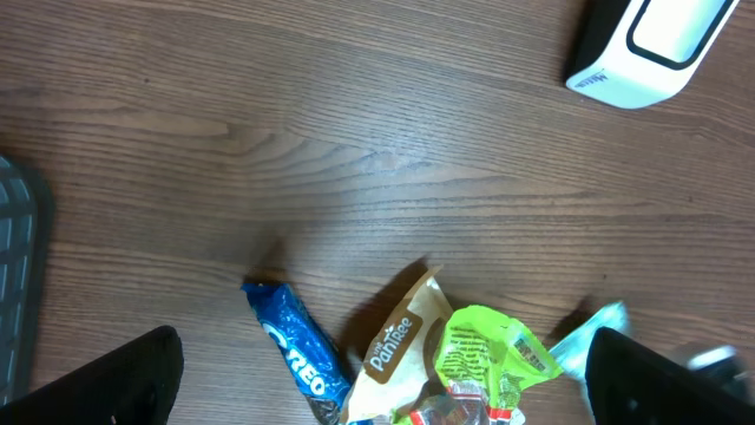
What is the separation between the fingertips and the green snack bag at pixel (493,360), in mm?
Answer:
I'd put it at 248 millimeters.
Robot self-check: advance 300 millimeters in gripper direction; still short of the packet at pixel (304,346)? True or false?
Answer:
false
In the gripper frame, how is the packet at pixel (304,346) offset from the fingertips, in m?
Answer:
It's 0.063 meters to the left, 0.174 meters down and 0.173 meters forward.
